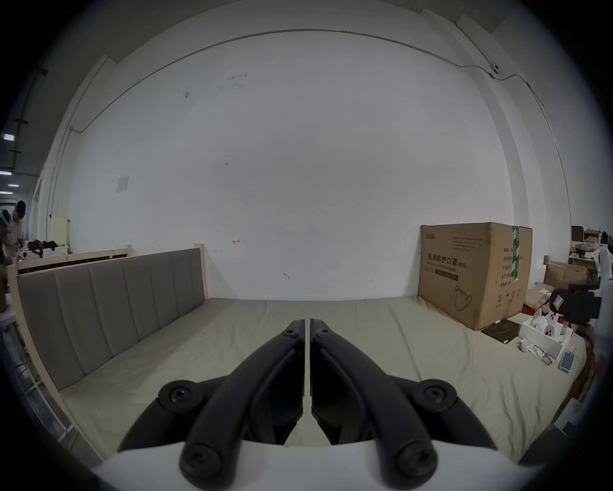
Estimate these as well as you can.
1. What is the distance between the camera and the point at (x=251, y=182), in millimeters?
1116 mm.
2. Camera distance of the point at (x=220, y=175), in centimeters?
111.5 cm.
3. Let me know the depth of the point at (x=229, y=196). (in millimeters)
1123 mm.
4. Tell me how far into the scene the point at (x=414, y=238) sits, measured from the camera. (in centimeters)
112.0 cm.
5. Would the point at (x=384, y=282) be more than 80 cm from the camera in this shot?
Yep.
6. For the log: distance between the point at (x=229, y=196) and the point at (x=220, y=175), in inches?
6.9 in.
